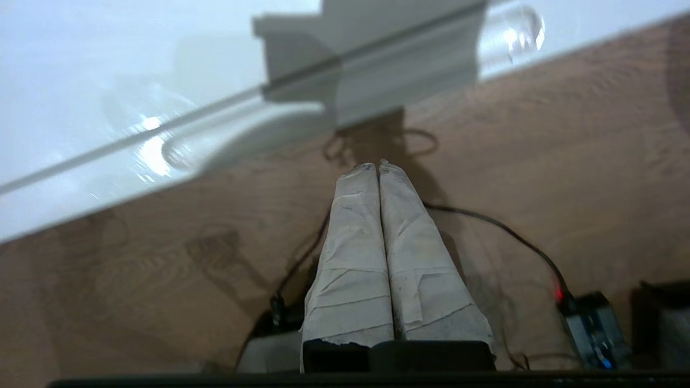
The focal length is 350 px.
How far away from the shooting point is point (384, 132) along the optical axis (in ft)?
2.293

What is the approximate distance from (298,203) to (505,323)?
587mm

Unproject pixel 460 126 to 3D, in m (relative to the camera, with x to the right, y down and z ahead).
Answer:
(0.222, -0.134, 0.675)

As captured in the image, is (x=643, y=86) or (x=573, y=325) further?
(x=573, y=325)

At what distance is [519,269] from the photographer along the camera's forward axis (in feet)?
2.583

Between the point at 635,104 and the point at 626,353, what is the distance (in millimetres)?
567

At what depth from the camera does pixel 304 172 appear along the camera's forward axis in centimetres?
75.6

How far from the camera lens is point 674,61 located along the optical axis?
589mm

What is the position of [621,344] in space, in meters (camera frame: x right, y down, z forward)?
(0.630, 0.343, 0.783)

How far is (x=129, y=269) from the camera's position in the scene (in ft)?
3.061

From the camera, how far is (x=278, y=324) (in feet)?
2.100

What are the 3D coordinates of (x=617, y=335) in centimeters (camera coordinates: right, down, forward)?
(61.5, 32.1, 77.8)

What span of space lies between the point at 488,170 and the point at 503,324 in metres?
0.413

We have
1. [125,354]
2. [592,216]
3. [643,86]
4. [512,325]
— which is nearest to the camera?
[643,86]

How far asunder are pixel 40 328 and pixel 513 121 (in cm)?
145.4

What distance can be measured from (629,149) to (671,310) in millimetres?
333

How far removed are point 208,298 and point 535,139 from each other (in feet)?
2.882

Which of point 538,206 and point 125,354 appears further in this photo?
point 125,354

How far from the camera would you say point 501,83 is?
637mm

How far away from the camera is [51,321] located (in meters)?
1.053

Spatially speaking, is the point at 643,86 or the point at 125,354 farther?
the point at 125,354

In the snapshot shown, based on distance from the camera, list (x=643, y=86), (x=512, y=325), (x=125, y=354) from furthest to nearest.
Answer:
1. (x=125, y=354)
2. (x=512, y=325)
3. (x=643, y=86)

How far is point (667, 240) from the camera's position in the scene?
2.362ft
